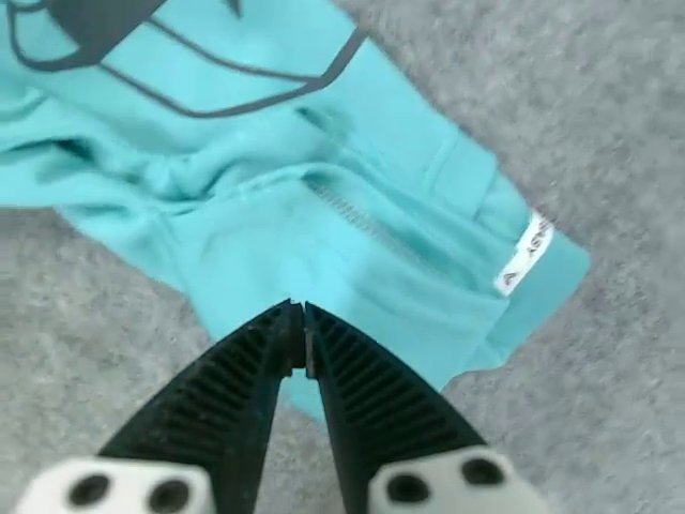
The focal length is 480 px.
<question>How long would a straight line from pixel (41, 453) to the teal shirt at (321, 214) be?
A: 15.3 centimeters B: 32.9 centimeters</question>
<answer>A</answer>
<question>What's the length of the vector from pixel (629, 255) to pixel (303, 172)?
A: 25.4 centimeters B: 14.9 centimeters</question>
<answer>B</answer>
<question>Find the distance between the teal shirt at (321, 214) and the camera.
A: 10.9 centimeters B: 17.8 centimeters</question>
<answer>B</answer>
<question>What's the z-distance of pixel (354, 138) from the camera?
A: 8.3 centimeters B: 17.6 centimeters C: 12.1 centimeters D: 25.6 centimeters</question>
<answer>B</answer>
<question>What's the spatial distance between pixel (262, 492) and pixel (341, 232)?
A: 56.5 centimeters B: 13.1 centimeters C: 27.2 centimeters D: 117.4 centimeters</question>
<answer>B</answer>
<question>Pick the farther one: pixel (303, 172) or pixel (629, 255).
A: pixel (629, 255) B: pixel (303, 172)</question>
<answer>A</answer>
